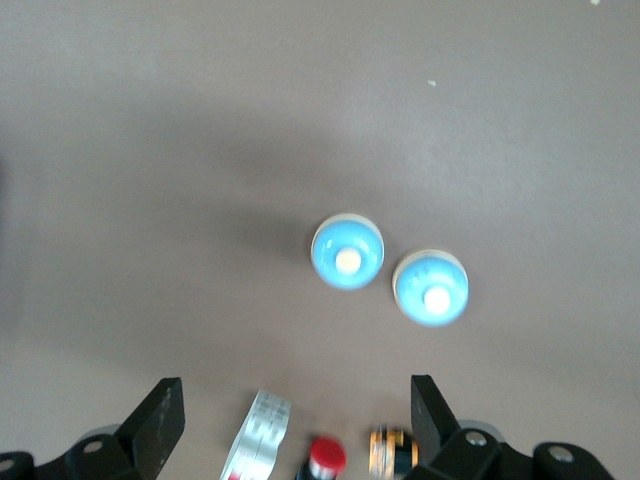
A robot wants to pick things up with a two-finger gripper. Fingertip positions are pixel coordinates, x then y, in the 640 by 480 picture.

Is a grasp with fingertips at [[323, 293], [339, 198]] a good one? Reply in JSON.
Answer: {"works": true}

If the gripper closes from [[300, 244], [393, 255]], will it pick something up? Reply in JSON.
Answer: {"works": true}

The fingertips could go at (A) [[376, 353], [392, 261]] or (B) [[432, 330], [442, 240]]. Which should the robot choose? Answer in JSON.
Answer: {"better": "B", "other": "slips"}

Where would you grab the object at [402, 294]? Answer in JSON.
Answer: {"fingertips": [[386, 306], [474, 264]]}

